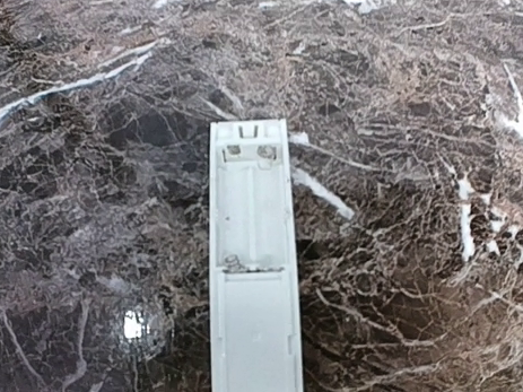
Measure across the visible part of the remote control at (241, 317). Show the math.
True span ≈ 2.9 cm
Edge pixels: (210, 319), (299, 316)
Span in pixels = √((299 − 210)² + (319 − 316)²) = 89 px
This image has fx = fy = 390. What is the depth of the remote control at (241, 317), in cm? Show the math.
Depth = focal length × true span / span in pixels = 390 × 2.9 / 89 = 12.7 cm
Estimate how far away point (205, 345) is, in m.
0.142
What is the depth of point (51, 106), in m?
0.175
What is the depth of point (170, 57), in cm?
18.0
